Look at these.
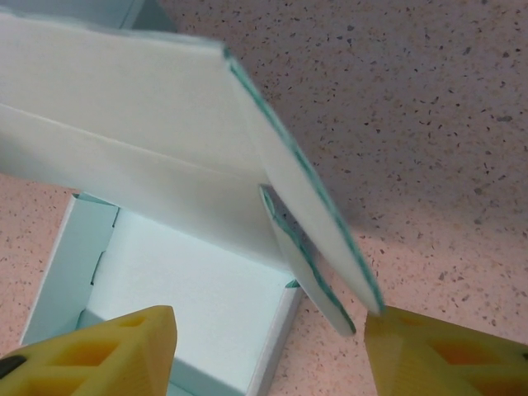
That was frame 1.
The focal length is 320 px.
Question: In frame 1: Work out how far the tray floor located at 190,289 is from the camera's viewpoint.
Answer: 21.9 cm

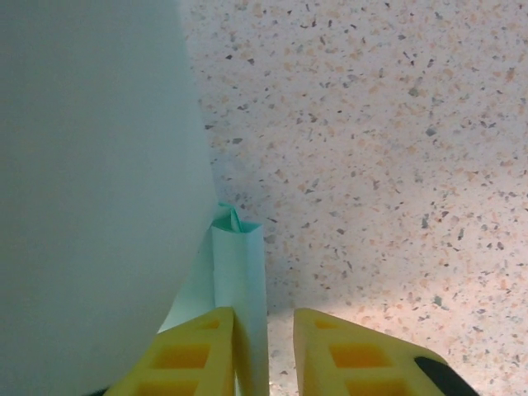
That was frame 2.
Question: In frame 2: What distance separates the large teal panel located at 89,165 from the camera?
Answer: 11.5 cm

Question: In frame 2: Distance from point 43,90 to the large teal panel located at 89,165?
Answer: 3.2 cm

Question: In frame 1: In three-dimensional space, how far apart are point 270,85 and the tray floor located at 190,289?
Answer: 15.0 cm

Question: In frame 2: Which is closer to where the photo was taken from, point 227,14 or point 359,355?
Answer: Point 359,355

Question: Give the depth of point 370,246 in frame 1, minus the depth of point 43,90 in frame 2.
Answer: 8.0 cm

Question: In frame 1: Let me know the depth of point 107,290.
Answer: 23.5 cm

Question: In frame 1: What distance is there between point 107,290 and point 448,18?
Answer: 29.2 cm

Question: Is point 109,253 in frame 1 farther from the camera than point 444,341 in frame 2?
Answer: Yep

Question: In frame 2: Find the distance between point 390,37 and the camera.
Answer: 12.9 cm

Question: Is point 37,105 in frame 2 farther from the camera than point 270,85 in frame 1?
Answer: Nope

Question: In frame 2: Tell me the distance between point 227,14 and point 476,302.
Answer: 15.1 cm

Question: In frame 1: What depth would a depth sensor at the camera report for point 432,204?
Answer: 18.8 cm

